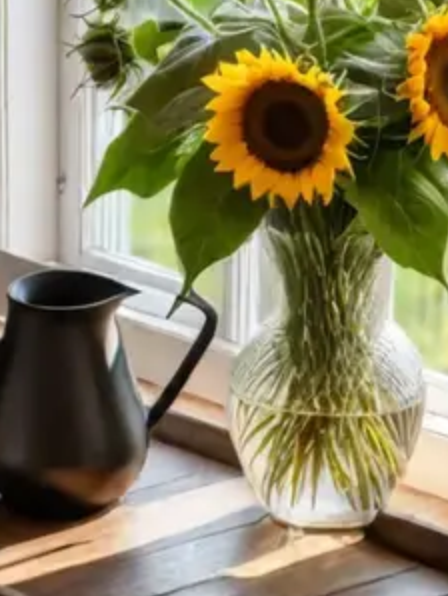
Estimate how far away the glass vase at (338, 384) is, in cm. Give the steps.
Endpoints: (338, 197), (338, 529)
Actual size ~ 27.1 cm
Size in pixels = 529 - 197 = 332 px
Focal length ~ 2290 px
Depth = focal length * actual size / size in pixels = 2290 * 27.1 / 332 = 186.9 cm
